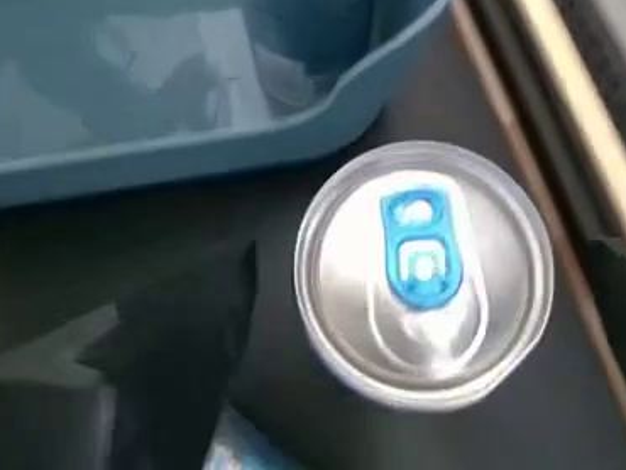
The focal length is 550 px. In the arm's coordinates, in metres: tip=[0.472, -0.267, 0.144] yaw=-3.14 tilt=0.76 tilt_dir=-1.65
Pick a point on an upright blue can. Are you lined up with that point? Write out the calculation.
Upright blue can: at (425, 276)
Going straight down, the gripper lands at: (421, 265)
Gap right in the picture ≈ 0.001 m
Gap up in the picture ≈ -0.002 m
Picture right, in the arm's axes = (cos(yaw), sin(yaw)) = (cos(-3.14), sin(-3.14)) = (-1.000, -0.002)
Picture up, in the arm's axes = (-sin(yaw), cos(yaw)) = (0.002, -1.000)
Move = gap right · picture right + gap up · picture up = 0.001 · (-1.000, -0.002) + (-0.002) · (0.002, -1.000) = (-0.001, 0.002) m
Target = tip + move = (0.472, -0.267) + (-0.001, 0.002) = (0.471, -0.265) m
Distance to move = √((-0.001)² + 0.002²) = 0.002 m
Lined up (within 0.02 m)? 0.002 < 0.02, so yes
